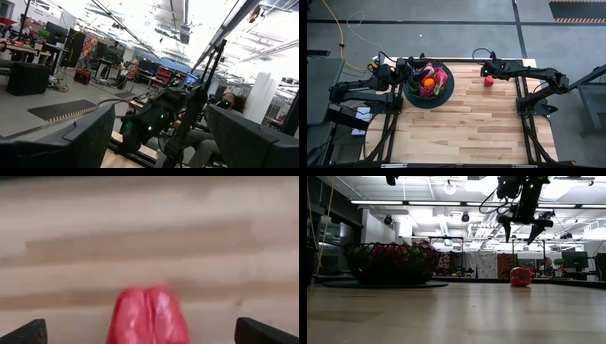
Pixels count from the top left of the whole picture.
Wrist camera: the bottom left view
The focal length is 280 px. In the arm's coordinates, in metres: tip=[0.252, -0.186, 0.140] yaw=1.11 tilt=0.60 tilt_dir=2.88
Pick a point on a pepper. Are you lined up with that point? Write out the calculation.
Pepper: at (149, 337)
Spot straight below the gripper: (151, 336)
Gap right in the picture ~ -0.002 m
Gap up in the picture ~ -0.001 m
Picture right, in the arm's axes = (cos(yaw), sin(yaw)) = (cos(1.11), sin(1.11)) = (0.445, 0.896)
Picture up, in the arm's axes = (-sin(yaw), cos(yaw)) = (-0.896, 0.445)
Move = gap right * picture right + gap up * picture up = -0.002 * (0.445, 0.896) + (-0.001) * (-0.896, 0.445) = (0.000, -0.002) m
Goal = tip + move = (0.252, -0.186) + (0.000, -0.002) = (0.252, -0.188) m
Distance to move = sqrt(0.000**2 + (-0.002)**2) = 0.002 m
Lined up (within 0.02 m)? 0.002 < 0.02, so yes
